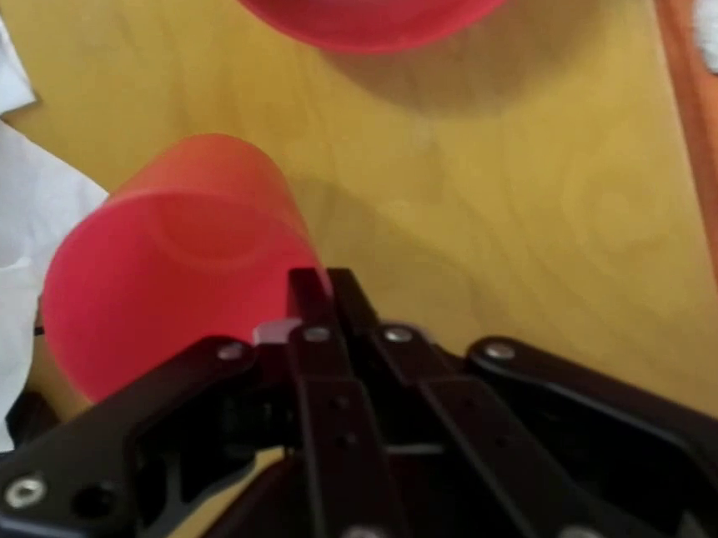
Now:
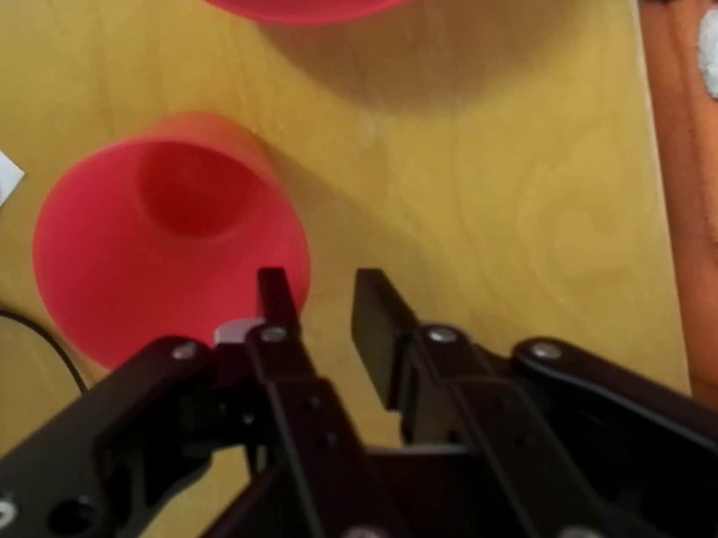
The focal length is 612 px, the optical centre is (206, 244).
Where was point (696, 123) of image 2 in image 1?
[700, 97]
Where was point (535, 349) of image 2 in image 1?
on the gripper
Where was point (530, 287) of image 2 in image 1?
[576, 260]
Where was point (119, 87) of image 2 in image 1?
[198, 114]
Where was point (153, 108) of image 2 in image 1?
[229, 130]
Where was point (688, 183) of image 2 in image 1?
[696, 153]
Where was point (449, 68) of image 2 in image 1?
[492, 73]
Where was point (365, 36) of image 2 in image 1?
[416, 51]
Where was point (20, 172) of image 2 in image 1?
[109, 197]
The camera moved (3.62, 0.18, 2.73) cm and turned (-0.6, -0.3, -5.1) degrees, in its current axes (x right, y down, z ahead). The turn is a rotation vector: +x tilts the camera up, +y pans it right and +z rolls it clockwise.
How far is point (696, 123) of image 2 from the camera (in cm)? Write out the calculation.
Match in image 1: (700, 97)
Lens distortion: small
With the camera's turn undone = (700, 97) rotated by (0.6, 0.3, 5.1) degrees = (718, 135)
Shift in x = 718 - 696 = 22 px
Pixels from centre = 718 - 206 = 512 px
Depth = (focal length * move right - pixels from centre * move ahead) / shift = (612 * 3.62 - 512 * 2.73) / 22 = (2215.44 - 1397.76) / 22 = 817.68 / 22 = 37.2 cm
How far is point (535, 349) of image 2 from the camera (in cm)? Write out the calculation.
Match in image 1: it moves with the camera, so can't triangulate
Estimated depth ≈ 12.2 cm
